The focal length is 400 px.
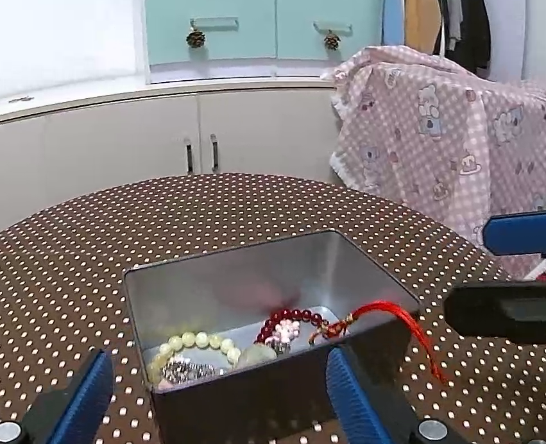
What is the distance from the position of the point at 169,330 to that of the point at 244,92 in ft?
2.817

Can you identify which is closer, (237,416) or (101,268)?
(237,416)

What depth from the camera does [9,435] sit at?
2.31 inches

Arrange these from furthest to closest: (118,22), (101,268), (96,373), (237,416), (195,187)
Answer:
(118,22) > (195,187) > (101,268) > (237,416) > (96,373)

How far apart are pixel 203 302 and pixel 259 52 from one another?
0.977m

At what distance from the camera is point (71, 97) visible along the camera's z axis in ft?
2.908

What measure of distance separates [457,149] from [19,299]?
0.846 metres

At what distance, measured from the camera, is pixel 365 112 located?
1076 mm

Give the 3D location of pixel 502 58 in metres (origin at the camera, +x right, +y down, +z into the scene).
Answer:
(0.880, -0.622, 1.220)

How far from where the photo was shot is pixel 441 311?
289 millimetres

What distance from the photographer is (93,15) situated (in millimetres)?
1126

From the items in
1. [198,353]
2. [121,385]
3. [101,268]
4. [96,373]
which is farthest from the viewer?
[101,268]

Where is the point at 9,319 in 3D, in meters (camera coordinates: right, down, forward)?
(-0.202, 0.074, 0.250)

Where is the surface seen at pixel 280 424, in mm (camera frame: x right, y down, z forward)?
(6, 100, 180)

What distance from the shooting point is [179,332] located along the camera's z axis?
9.55 inches

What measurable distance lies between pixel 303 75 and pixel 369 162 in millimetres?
323

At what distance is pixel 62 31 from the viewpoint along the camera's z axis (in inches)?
43.56

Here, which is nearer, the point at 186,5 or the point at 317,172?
the point at 186,5

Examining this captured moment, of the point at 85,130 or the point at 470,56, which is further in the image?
the point at 470,56

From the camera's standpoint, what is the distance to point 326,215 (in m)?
0.430

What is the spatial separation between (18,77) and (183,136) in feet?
2.364

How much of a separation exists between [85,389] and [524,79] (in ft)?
5.295

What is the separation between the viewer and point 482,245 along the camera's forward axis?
2.569ft
